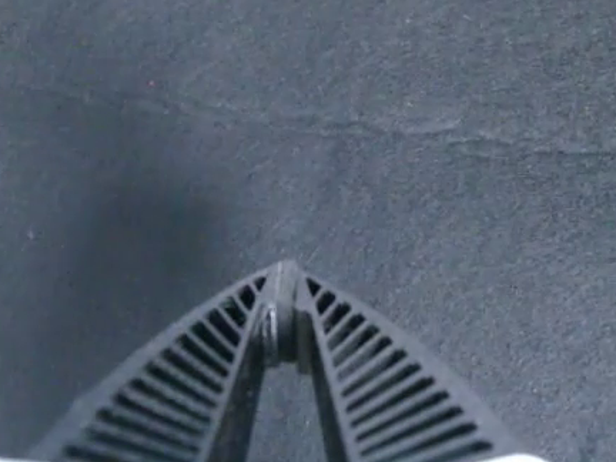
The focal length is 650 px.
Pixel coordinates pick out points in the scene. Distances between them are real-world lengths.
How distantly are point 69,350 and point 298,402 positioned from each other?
98mm

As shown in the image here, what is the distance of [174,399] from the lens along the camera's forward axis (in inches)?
3.68

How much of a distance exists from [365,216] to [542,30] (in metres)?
0.11

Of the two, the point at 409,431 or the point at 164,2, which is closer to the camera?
the point at 409,431

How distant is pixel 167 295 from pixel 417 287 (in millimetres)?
101

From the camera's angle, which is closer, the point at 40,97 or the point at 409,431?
the point at 409,431

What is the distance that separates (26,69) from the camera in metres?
0.32

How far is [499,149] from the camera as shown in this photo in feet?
0.84

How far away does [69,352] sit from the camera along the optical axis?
0.27m

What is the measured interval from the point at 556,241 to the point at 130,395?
191 mm

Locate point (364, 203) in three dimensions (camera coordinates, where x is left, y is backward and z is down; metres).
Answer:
(-0.023, -0.262, -0.011)

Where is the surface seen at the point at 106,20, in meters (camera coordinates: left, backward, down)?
(0.097, -0.314, -0.102)

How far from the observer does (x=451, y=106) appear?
26.6 cm

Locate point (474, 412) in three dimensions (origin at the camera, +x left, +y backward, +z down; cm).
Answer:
(-2.3, -9.0, 2.5)

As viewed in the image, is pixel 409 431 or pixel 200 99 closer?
pixel 409 431

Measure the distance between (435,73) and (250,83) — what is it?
3.23 inches

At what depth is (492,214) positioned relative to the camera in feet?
0.82

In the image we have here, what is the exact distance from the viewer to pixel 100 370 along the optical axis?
265mm

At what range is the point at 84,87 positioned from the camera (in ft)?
1.00

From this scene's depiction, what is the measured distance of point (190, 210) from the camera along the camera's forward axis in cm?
27.7

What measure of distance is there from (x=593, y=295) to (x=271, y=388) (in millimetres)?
124
